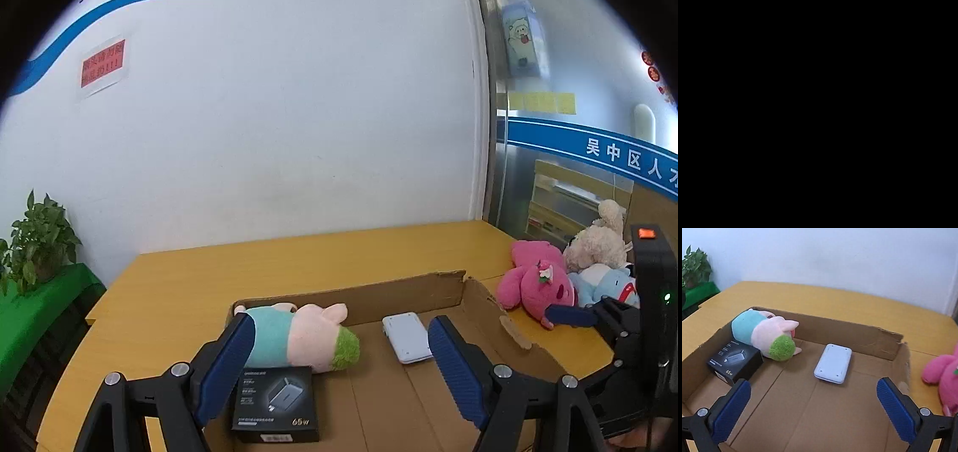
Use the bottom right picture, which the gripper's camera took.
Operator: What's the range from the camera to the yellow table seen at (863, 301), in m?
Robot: Maybe 0.672 m.
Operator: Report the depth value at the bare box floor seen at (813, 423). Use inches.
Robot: Roughly 9.8 in.
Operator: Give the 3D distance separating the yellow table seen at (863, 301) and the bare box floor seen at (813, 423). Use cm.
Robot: It's about 57.7 cm.
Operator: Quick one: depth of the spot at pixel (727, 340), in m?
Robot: Maybe 0.351 m.
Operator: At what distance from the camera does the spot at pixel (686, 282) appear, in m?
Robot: Depth: 0.780 m.
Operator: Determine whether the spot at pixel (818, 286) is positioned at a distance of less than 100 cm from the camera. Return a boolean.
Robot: true
